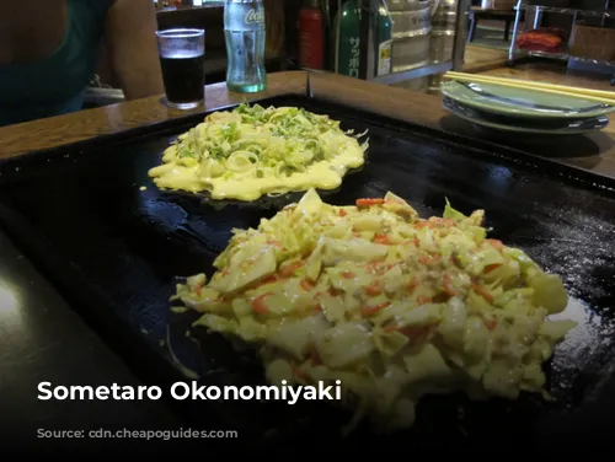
In camera coordinates, the cooked egg batter at pixel (260, 154) has a depth of 85.8 cm.
In camera coordinates, the glass of dark beer at pixel (182, 66) has a depth of 95.9 cm.
In camera coordinates, the point at (65, 43) has a depth of 99.4 cm.
In camera coordinates, the point at (180, 236) has a depth of 74.0 cm.
In camera coordinates, the point at (44, 16) has a depth of 97.3 cm.
